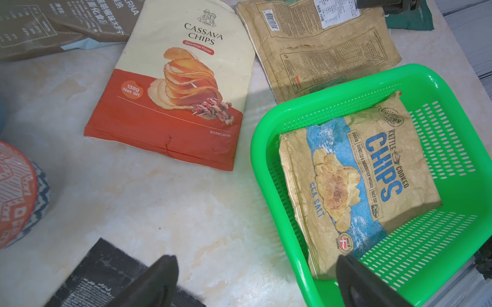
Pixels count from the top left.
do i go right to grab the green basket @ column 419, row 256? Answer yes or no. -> yes
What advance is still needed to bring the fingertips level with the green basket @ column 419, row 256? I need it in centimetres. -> about 9.2cm
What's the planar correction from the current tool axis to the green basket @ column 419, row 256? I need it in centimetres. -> right by 23.1cm and down by 12.6cm
